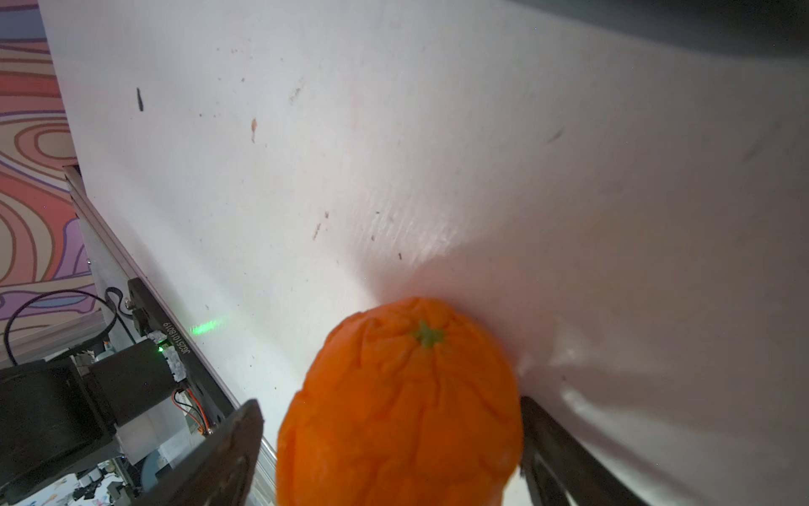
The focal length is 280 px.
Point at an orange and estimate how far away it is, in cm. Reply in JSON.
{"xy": [402, 407], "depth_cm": 6.4}
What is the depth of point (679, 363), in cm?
7.1
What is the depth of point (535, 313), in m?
0.09
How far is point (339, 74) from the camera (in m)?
0.10
